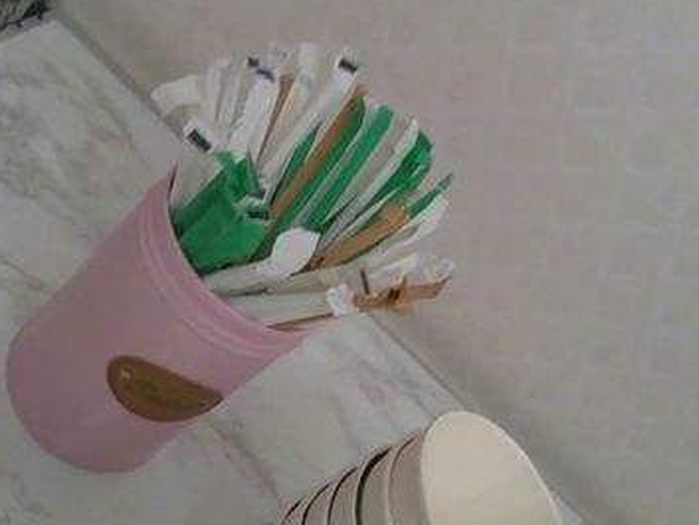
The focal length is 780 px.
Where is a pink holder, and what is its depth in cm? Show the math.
Location: (115, 363)
Edge pixels: (72, 277), (197, 415)
Size in the image = √((197 - 72)² + (415 - 277)²) = 186 px
Actual size ≈ 9.3 cm
Depth = focal length · actual size / size in the image = 780 · 9.3 / 186 = 39.0 cm
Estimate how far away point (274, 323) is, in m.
0.338
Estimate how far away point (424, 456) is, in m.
0.288
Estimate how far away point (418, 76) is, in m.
0.604
